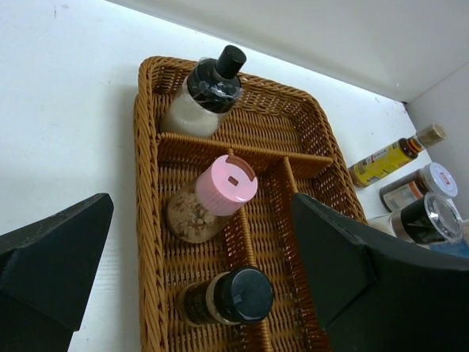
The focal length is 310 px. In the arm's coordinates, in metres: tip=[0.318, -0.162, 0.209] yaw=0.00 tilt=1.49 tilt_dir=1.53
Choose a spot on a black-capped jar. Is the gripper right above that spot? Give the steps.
Black-capped jar: pixel (237, 296)
Going straight down, the gripper lands at: (114, 288)
Error right in the image: about 0.065 m
Error up in the image: about -0.023 m
Image right, in the arm's axes = (cos(yaw), sin(yaw)) = (cos(0.00), sin(0.00)) = (1.000, 0.000)
Image up, in the arm's axes = (-sin(yaw), cos(yaw)) = (0.000, 1.000)
Move = error right * image right + error up * image up = 0.065 * (1.000, 0.000) + (-0.023) * (0.000, 1.000) = (0.065, -0.023) m
Goal = tip + move = (0.318, -0.162) + (0.065, -0.023) = (0.383, -0.185) m
Length of the move = sqrt(0.065^2 + (-0.023)^2) = 0.069 m
Lined up (within 0.02 m)? 0.069 >= 0.02, so no
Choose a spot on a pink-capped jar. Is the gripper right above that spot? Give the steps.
Pink-capped jar: pixel (202, 207)
Going straight down, the gripper lands at: (114, 288)
Error right in the image: about 0.052 m
Error up in the image: about 0.059 m
Image right, in the arm's axes = (cos(yaw), sin(yaw)) = (cos(0.00), sin(0.00)) = (1.000, 0.000)
Image up, in the arm's axes = (-sin(yaw), cos(yaw)) = (0.000, 1.000)
Move = error right * image right + error up * image up = 0.052 * (1.000, 0.000) + 0.059 * (0.000, 1.000) = (0.052, 0.059) m
Goal = tip + move = (0.318, -0.162) + (0.052, 0.059) = (0.370, -0.103) m
Length of the move = sqrt(0.052^2 + 0.059^2) = 0.079 m
Lined up (within 0.02 m)? 0.079 >= 0.02, so no
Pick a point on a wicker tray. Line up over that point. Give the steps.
Wicker tray: pixel (276, 128)
Going straight down, the gripper lands at: (114, 288)
Error right in the image: about 0.205 m
Error up in the image: about 0.259 m
Image right, in the arm's axes = (cos(yaw), sin(yaw)) = (cos(0.00), sin(0.00)) = (1.000, 0.000)
Image up, in the arm's axes = (-sin(yaw), cos(yaw)) = (0.000, 1.000)
Move = error right * image right + error up * image up = 0.205 * (1.000, 0.000) + 0.259 * (0.000, 1.000) = (0.205, 0.259) m
Goal = tip + move = (0.318, -0.162) + (0.205, 0.259) = (0.523, 0.097) m
Length of the move = sqrt(0.205^2 + 0.259^2) = 0.330 m
Lined up before the move (within 0.02 m)? 0.330 >= 0.02, so no
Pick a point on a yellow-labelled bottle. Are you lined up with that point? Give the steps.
Yellow-labelled bottle: pixel (398, 154)
Going straight down, the gripper lands at: (114, 288)
Error right in the image: about 0.365 m
Error up in the image: about 0.206 m
Image right, in the arm's axes = (cos(yaw), sin(yaw)) = (cos(0.00), sin(0.00)) = (1.000, 0.000)
Image up, in the arm's axes = (-sin(yaw), cos(yaw)) = (0.000, 1.000)
Move = error right * image right + error up * image up = 0.365 * (1.000, 0.000) + 0.206 * (0.000, 1.000) = (0.365, 0.206) m
Goal = tip + move = (0.318, -0.162) + (0.365, 0.206) = (0.683, 0.044) m
Length of the move = sqrt(0.365^2 + 0.206^2) = 0.419 m
Lined up (within 0.02 m)? 0.419 >= 0.02, so no
